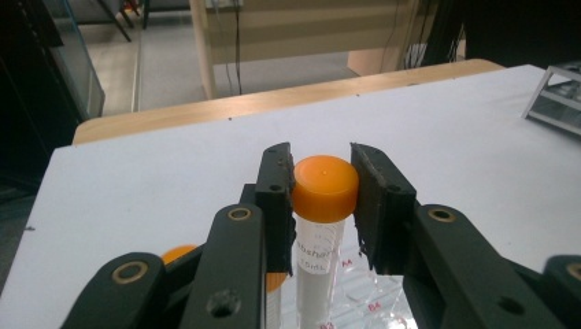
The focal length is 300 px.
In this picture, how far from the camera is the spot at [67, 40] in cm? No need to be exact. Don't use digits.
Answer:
one hundred thirty-one centimetres
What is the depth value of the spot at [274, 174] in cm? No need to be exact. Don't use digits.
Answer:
nine centimetres
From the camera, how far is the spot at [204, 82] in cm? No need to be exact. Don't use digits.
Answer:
one hundred eighty-four centimetres
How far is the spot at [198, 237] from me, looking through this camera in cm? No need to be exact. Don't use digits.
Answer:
twenty-four centimetres
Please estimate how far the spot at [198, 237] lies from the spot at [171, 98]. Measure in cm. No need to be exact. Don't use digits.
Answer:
one hundred ninety-two centimetres
